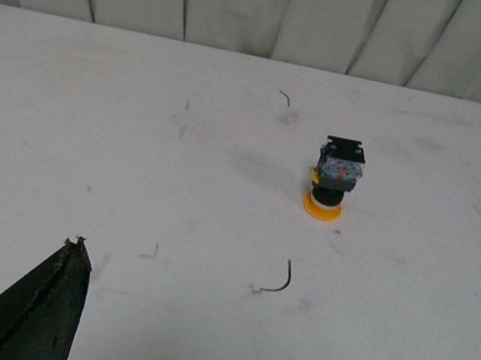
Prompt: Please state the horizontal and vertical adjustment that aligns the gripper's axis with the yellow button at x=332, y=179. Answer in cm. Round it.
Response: right 7, down 18

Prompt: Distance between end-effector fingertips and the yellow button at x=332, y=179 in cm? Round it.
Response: 35

